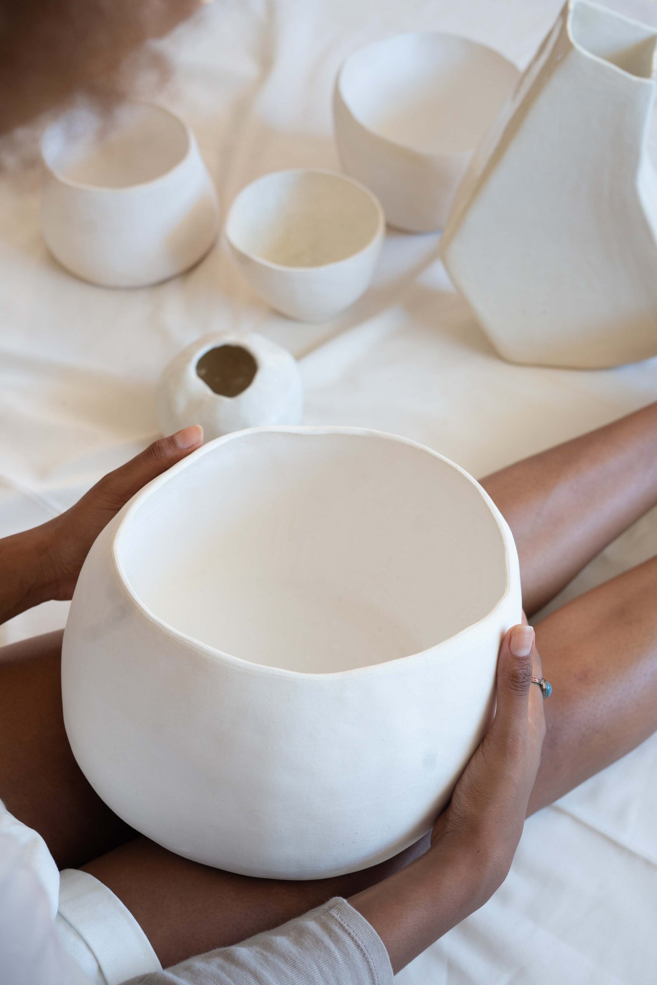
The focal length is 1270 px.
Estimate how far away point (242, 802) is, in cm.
64.2
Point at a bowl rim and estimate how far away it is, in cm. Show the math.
Position in the image: (282, 670)
Endpoints: (113, 558), (512, 558)
Size in the image = 512 − 113 = 399 px
True size ≈ 20.6 cm
Distance = focal length × true size ÷ size in the image = 1270 × 20.6 ÷ 399 = 65.6 cm
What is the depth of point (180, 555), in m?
0.844
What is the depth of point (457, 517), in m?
0.782
